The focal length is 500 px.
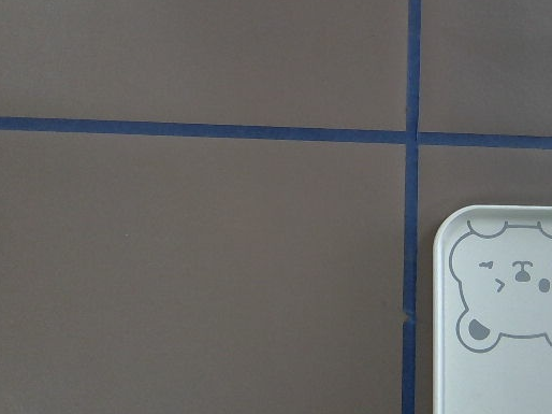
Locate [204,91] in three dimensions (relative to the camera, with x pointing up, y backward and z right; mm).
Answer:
(88, -382, -54)

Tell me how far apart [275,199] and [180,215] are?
72 mm

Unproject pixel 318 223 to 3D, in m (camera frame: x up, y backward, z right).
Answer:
(-0.012, -0.377, 0.032)

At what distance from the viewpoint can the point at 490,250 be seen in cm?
37.2

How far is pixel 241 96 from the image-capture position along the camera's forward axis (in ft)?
1.250

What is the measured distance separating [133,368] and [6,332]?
0.314ft

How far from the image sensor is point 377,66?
1.248ft

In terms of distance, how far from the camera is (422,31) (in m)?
0.381

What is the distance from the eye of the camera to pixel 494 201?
0.375 meters

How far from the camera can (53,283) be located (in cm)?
37.8

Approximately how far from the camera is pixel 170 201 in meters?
0.379

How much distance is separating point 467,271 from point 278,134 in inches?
6.95

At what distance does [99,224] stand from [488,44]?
32.8cm

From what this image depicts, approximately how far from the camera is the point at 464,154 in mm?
377

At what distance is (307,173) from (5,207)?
0.738ft

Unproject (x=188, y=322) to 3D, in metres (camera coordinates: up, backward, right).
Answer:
(-0.085, -0.375, -0.064)

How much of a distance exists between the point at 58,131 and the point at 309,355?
0.824 feet

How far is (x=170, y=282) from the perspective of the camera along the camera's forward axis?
0.377 metres
